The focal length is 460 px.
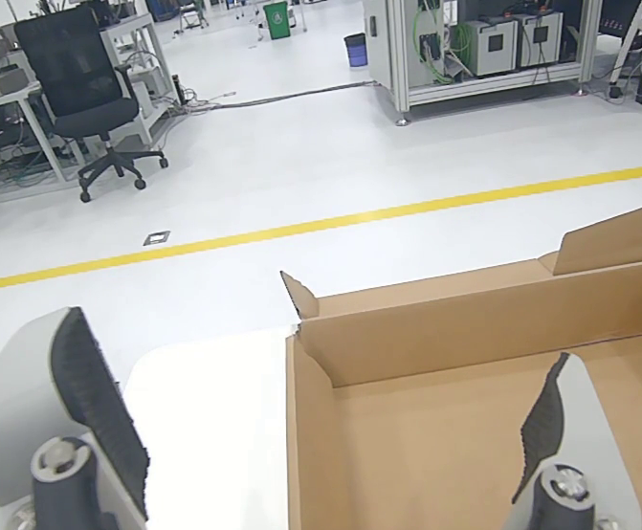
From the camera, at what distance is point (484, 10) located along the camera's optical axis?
3.208 meters

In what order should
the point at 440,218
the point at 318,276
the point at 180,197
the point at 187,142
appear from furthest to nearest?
the point at 187,142 → the point at 180,197 → the point at 440,218 → the point at 318,276

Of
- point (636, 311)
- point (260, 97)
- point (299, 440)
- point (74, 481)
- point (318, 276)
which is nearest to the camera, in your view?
point (74, 481)

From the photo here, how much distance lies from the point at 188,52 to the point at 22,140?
9.343 feet

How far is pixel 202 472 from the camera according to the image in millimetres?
357

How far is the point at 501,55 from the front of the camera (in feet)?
9.771

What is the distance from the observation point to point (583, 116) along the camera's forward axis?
2.741 metres

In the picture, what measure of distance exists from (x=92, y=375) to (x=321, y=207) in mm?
2305

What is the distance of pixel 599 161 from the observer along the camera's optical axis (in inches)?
90.16

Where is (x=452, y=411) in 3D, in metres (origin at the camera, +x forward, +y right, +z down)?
(0.356, 0.106, 0.117)

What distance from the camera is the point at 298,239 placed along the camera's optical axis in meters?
2.145

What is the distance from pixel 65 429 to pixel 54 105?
11.556 ft

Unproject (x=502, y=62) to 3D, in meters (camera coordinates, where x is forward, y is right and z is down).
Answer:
(3.001, 1.125, -1.247)

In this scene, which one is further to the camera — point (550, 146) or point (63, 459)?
point (550, 146)

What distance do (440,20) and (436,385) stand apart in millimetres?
3105

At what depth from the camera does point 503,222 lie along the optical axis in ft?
6.468

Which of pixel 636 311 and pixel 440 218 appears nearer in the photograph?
pixel 636 311

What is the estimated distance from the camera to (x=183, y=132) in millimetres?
3929

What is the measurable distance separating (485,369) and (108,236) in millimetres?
2514

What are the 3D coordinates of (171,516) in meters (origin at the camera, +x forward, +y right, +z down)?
(0.325, -0.115, 0.192)

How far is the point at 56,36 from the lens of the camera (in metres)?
2.943

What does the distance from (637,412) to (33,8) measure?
16.261 ft
